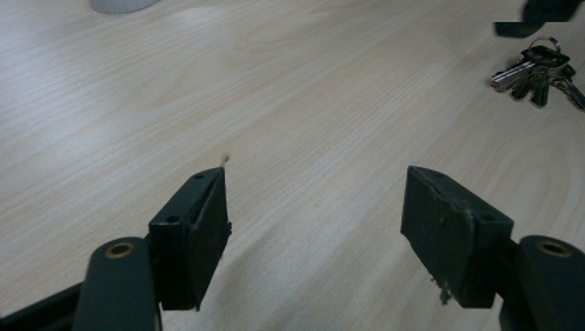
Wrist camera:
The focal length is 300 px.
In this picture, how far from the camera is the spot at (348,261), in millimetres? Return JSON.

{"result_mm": 120}

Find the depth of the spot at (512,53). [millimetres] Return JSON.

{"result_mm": 223}

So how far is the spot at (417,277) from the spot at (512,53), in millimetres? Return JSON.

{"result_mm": 204}

